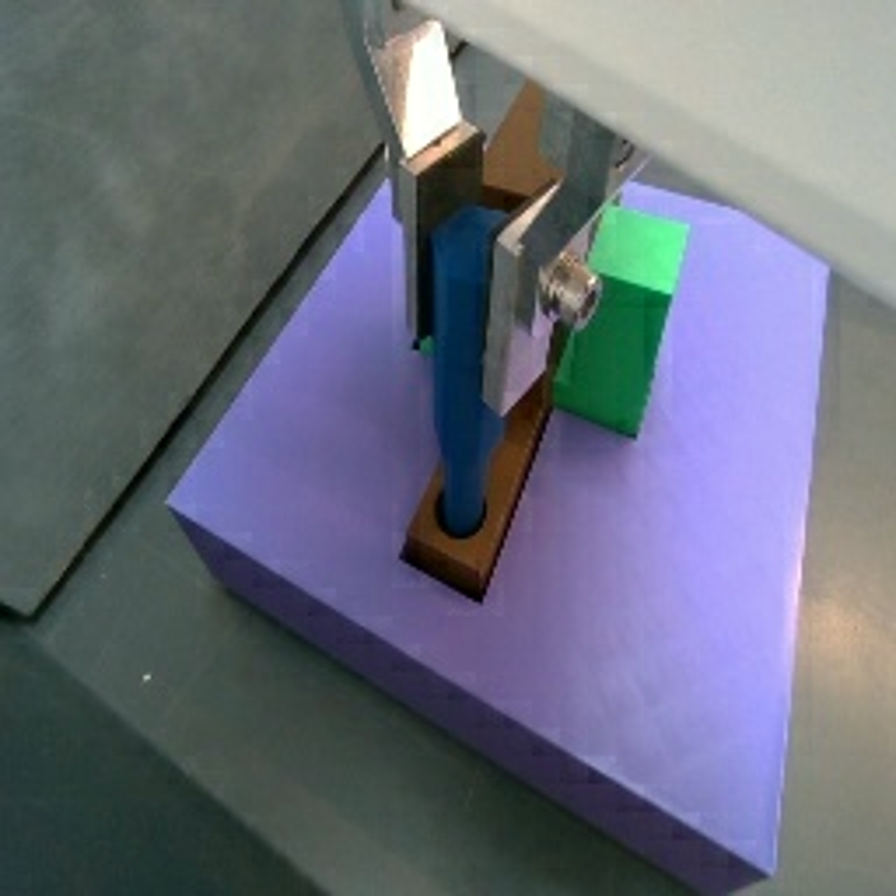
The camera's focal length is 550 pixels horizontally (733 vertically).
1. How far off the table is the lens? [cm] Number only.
23.1
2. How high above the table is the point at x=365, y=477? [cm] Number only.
5.3
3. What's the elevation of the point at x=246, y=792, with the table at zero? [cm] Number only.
0.0
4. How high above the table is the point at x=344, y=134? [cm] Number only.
2.4
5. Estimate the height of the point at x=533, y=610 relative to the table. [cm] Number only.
5.3
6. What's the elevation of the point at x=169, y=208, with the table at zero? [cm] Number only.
5.6
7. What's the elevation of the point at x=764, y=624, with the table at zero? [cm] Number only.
5.3
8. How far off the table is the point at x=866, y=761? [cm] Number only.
0.0
